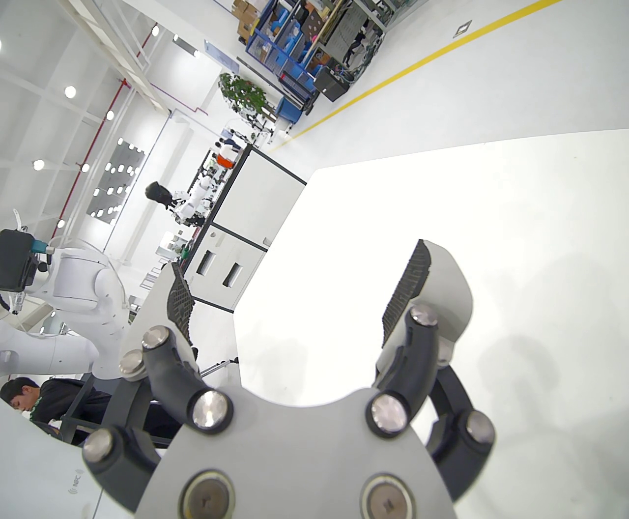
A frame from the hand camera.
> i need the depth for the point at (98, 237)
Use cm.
I'd estimate 522.6cm.
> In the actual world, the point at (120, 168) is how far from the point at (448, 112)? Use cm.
622.3cm or so.
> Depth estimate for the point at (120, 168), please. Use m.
About 5.047m.
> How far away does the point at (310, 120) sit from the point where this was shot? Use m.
Roughly 3.722m.
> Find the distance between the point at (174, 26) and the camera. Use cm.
372.0cm from the camera.
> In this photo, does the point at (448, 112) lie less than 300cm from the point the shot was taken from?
Yes
